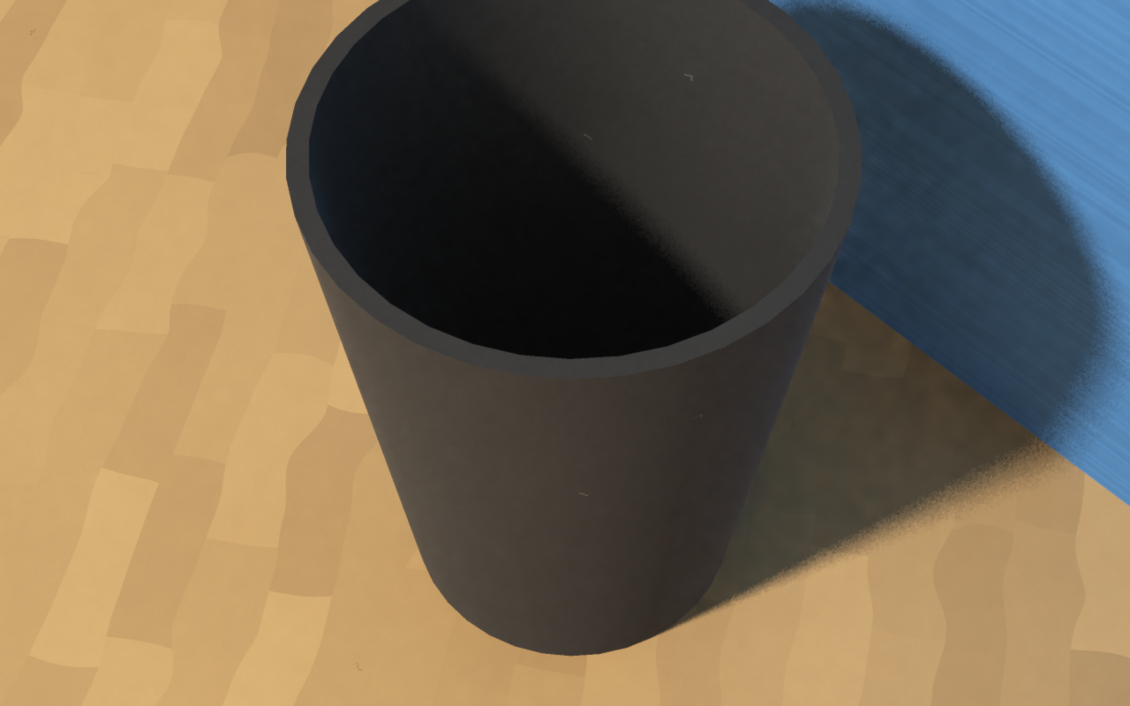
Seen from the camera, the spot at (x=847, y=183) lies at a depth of 27.0 centimeters.
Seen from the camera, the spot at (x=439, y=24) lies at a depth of 29.6 centimeters.
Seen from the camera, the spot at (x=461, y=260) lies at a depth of 33.1 centimeters.
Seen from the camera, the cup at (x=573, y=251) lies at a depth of 33.8 centimeters.
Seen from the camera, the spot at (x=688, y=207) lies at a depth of 32.2 centimeters.
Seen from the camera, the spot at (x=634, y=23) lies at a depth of 30.2 centimeters.
